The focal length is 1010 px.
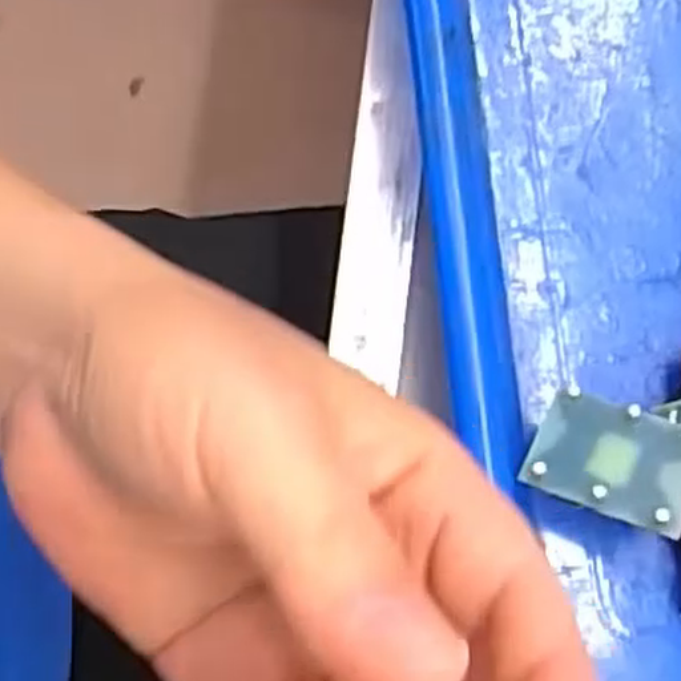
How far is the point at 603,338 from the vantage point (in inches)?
10.69

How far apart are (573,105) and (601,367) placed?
0.077 metres

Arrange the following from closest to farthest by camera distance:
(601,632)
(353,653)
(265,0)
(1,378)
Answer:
(353,653) < (1,378) < (601,632) < (265,0)

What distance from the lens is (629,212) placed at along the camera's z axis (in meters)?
0.282

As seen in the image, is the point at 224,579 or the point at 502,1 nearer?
the point at 224,579

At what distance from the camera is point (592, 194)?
28.4cm

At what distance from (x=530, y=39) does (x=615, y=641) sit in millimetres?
169

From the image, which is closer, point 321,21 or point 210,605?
point 210,605

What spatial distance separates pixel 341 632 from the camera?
0.441ft

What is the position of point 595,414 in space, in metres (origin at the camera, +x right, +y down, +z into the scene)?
(0.061, 0.018, 0.238)

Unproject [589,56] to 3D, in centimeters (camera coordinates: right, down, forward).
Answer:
(7.2, -8.1, 29.5)

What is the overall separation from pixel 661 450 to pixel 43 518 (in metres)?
0.137

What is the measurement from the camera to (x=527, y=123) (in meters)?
0.289

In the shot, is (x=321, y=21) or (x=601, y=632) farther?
(x=321, y=21)

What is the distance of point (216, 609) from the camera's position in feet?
0.614

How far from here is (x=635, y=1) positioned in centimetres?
30.0

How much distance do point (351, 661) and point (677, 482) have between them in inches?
4.68

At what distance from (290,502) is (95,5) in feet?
3.783

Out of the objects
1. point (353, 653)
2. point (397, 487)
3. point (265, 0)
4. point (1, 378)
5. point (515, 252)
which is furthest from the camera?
point (265, 0)

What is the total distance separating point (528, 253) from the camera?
27.8 cm

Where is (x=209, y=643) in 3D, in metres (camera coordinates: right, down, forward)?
(-0.025, 0.057, 0.188)

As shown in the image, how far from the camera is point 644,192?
28.4cm

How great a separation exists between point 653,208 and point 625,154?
0.058 feet
